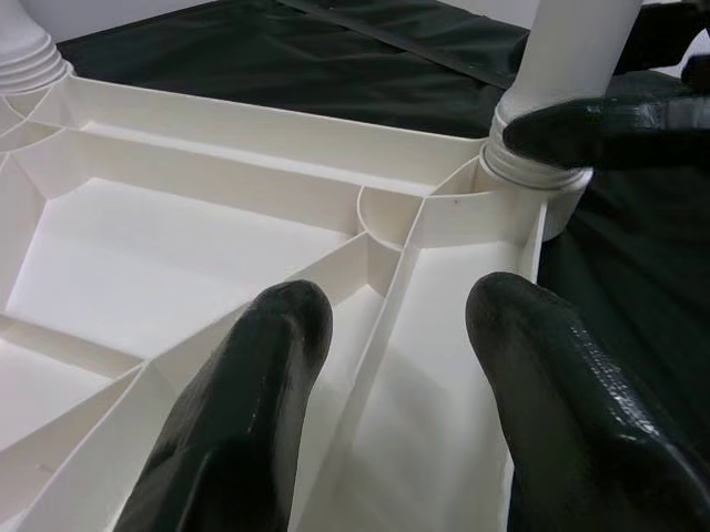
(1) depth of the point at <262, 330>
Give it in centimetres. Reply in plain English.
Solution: Roughly 7.1 cm from the viewpoint.
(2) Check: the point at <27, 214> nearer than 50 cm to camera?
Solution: Yes.
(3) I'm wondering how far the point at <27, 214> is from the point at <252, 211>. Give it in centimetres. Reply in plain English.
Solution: 12.4 cm or so.
